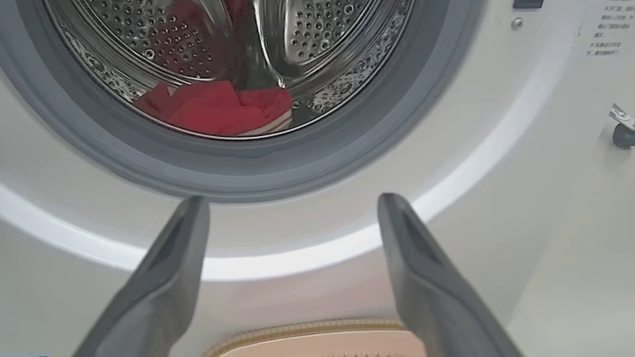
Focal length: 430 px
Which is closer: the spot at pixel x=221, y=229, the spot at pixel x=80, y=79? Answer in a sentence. The spot at pixel x=80, y=79 is the nearer one.
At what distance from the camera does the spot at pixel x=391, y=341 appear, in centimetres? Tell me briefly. 44 centimeters.
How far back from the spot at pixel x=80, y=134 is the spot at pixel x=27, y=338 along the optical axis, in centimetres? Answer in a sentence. I'd say 7 centimeters.
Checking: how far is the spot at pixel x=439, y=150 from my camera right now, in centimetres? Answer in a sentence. That's 38 centimeters.
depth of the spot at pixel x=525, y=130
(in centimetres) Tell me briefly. Somewhere near 37 centimeters.
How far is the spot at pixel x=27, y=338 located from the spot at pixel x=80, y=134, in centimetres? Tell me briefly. Roughly 22 centimeters.
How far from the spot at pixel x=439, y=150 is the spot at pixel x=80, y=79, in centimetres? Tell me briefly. About 29 centimeters apart.
